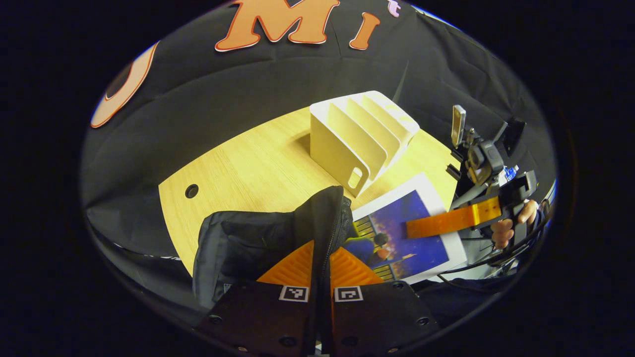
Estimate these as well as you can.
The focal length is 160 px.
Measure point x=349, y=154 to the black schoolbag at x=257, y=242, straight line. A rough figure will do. ~32 cm
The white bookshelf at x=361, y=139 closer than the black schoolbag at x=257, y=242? No
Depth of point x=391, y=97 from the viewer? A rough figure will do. ~94 cm
